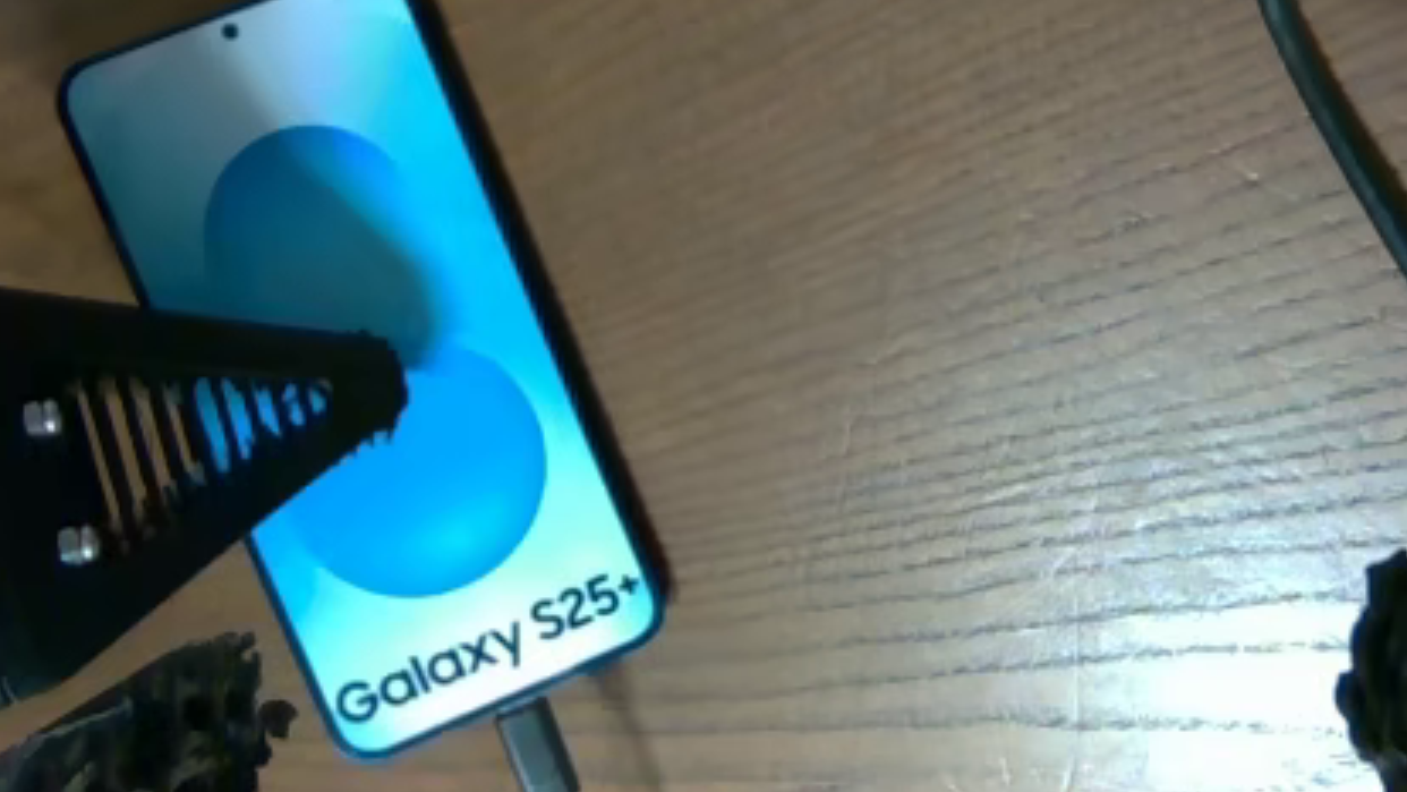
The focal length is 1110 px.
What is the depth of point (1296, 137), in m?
0.17
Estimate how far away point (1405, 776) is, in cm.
8.4
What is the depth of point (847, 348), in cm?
21.3
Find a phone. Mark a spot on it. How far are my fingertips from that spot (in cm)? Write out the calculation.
Where the fingertips would meet: at (755, 709), depth ~ 9.5 cm
Phone: at (273, 127), depth ~ 23.6 cm
Forward = object depth - fingertip depth = 23.6 - 9.5 = 14.1 cm
Right of the fingertips ~ -10.4 cm
Down from the fingertips ~ -7.3 cm
Distance = sqrt(forward**2 + right**2 + down**2) = sqrt(14.1**2 + (-10.4)**2 + (-7.3)**2) = 19.0 cm
